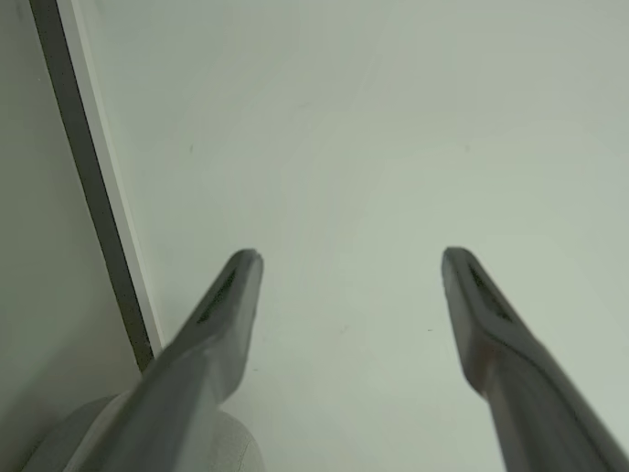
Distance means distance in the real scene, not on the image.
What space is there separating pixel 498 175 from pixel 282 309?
44.1 cm

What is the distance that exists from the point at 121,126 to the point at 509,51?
563 mm

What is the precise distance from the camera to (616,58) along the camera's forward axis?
1.733ft

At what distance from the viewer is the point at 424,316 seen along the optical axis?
784mm

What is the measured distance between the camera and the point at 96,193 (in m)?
0.743

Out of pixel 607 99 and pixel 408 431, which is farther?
pixel 408 431

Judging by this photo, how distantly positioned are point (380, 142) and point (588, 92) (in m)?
0.281

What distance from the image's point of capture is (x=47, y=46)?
24.89 inches

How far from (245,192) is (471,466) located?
793mm

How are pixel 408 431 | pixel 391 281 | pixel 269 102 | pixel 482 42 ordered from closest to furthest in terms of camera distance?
pixel 482 42, pixel 269 102, pixel 391 281, pixel 408 431

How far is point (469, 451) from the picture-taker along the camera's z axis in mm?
953

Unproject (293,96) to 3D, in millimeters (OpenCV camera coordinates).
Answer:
(-27, -195, 620)

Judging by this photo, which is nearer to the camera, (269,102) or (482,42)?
(482,42)

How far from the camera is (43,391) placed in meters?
0.694

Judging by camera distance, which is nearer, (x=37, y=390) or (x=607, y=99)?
(x=607, y=99)

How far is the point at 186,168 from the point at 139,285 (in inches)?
10.24

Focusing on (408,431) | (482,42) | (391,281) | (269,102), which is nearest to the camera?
(482,42)

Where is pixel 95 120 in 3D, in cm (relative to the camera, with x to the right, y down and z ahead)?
(-32.5, -17.3, 67.4)

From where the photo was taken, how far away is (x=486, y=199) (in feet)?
2.144

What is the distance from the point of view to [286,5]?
56.1cm

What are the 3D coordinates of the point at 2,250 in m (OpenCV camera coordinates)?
(-0.414, 0.019, 0.606)

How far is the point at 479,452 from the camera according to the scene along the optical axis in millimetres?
952

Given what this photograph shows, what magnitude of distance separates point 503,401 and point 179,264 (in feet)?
2.557
